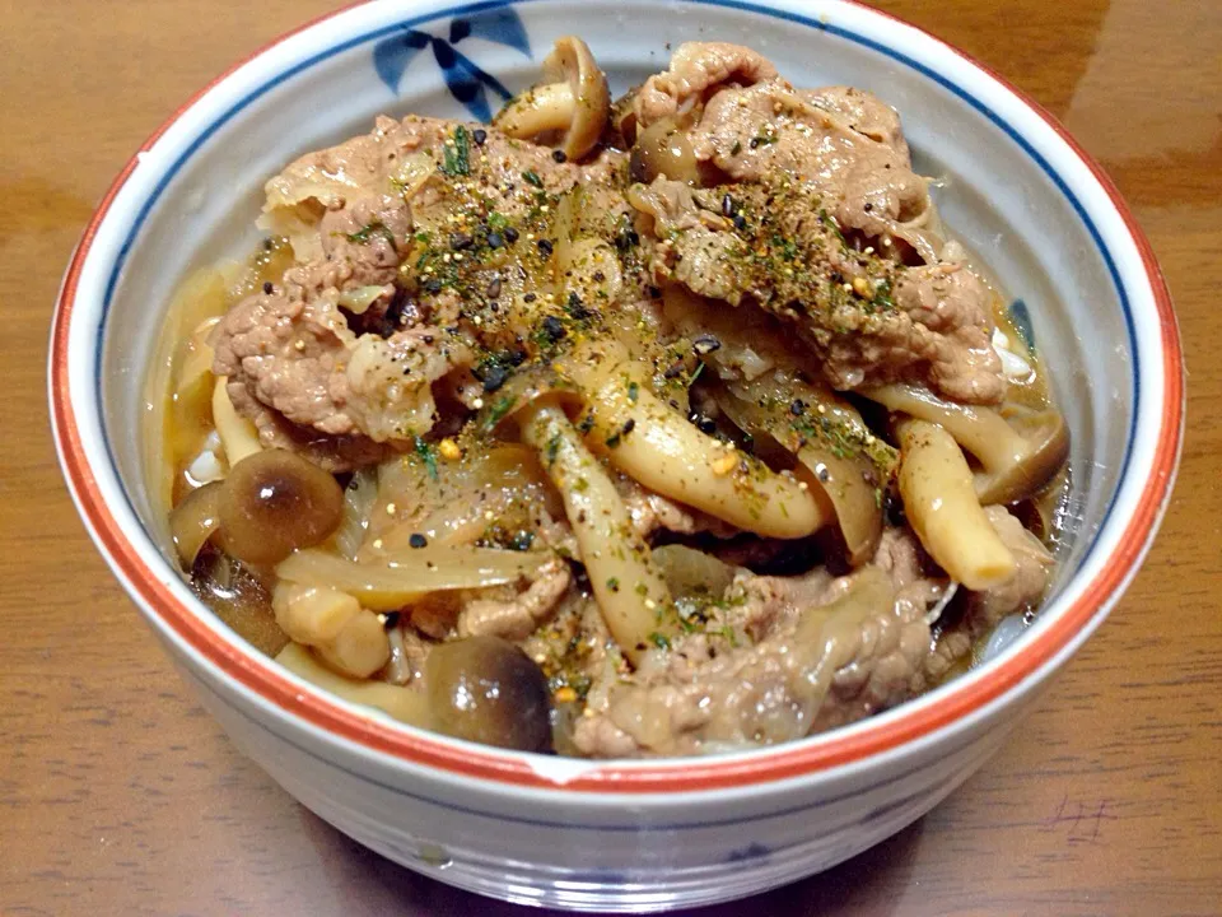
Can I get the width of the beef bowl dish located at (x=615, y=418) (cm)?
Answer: That'd be about 12.2 cm.
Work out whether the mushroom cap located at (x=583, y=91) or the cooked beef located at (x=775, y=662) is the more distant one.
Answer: Looks like the mushroom cap.
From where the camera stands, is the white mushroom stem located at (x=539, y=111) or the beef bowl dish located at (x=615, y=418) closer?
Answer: Looks like the beef bowl dish.
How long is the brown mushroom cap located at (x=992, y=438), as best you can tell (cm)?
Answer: 2.9 cm or so.
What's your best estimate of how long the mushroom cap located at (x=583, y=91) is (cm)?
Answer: I'd guess 1.9 cm.
